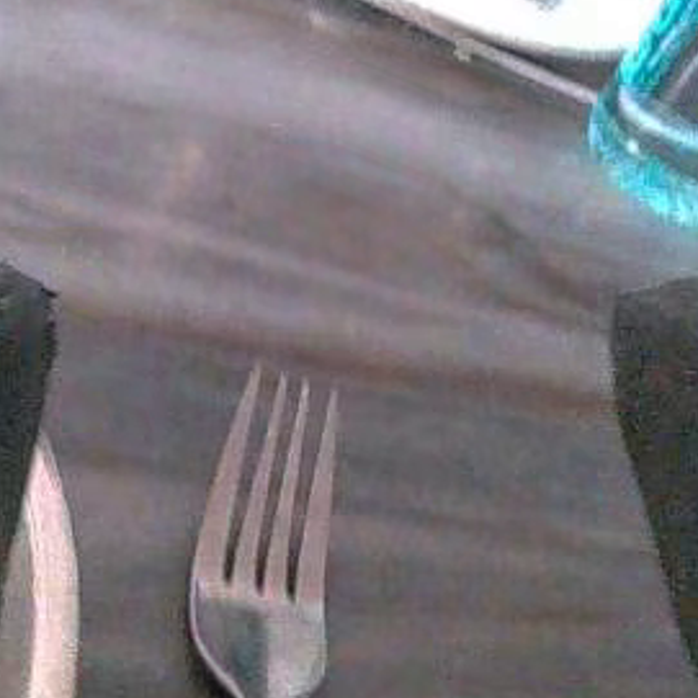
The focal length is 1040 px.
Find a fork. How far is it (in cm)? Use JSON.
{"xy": [258, 570], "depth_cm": 18.3}
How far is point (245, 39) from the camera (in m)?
0.343
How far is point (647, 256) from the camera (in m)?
0.329
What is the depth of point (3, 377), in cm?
8.7
